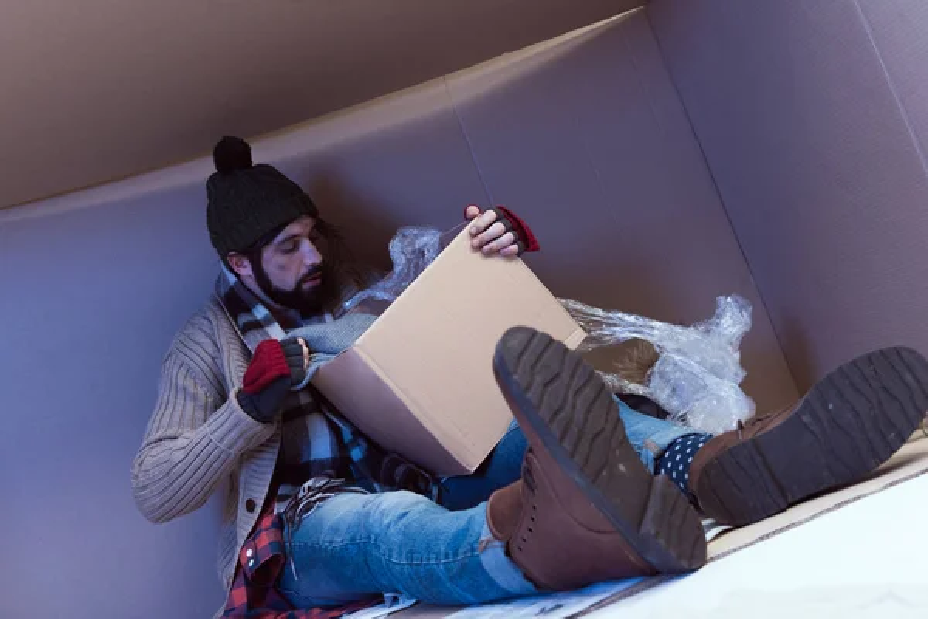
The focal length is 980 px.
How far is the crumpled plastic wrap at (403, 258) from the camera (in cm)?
153.6
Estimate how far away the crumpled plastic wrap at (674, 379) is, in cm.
145.9
